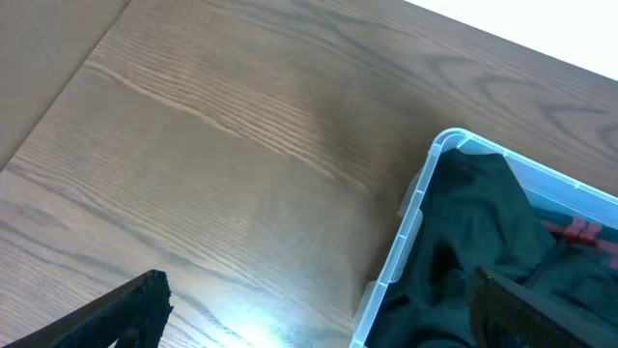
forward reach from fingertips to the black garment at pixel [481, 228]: 210 millimetres.
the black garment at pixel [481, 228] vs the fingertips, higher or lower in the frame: Higher.
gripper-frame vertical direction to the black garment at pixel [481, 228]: Down.
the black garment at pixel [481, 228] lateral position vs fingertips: Right 187 millimetres.
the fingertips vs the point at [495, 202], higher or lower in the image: Lower.
